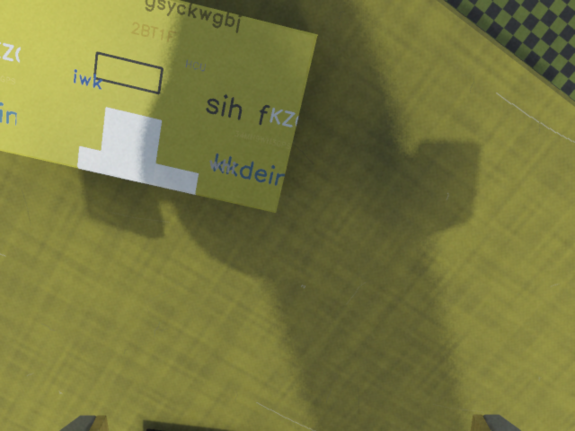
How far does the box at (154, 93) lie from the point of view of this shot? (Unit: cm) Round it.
It's 14 cm away.

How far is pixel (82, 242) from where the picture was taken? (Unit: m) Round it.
Roughly 0.19 m.

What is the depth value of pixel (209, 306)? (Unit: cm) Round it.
19 cm, roughly.

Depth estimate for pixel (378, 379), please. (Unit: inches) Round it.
Roughly 8 in from the viewpoint.

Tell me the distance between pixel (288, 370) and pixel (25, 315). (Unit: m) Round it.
It comes to 0.12 m.

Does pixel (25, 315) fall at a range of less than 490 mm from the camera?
Yes

